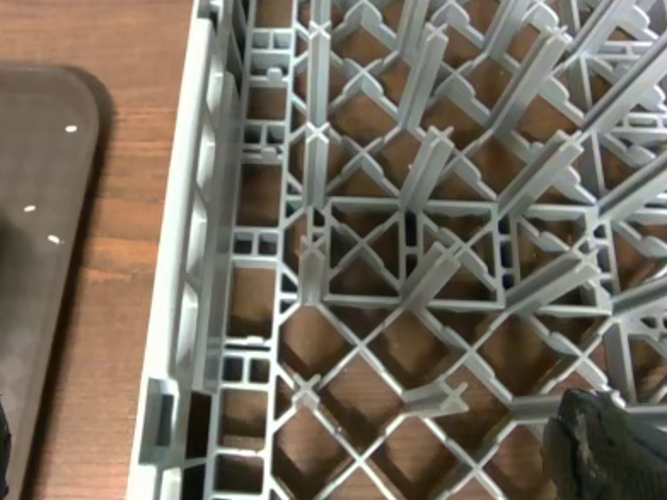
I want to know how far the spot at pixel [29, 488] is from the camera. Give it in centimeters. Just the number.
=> 26.6
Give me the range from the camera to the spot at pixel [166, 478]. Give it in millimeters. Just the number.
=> 197
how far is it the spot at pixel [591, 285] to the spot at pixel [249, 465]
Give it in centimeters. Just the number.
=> 19.3
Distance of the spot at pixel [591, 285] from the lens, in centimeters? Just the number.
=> 29.7
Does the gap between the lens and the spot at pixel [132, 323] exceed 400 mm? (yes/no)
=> No
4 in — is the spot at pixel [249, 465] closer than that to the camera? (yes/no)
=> No
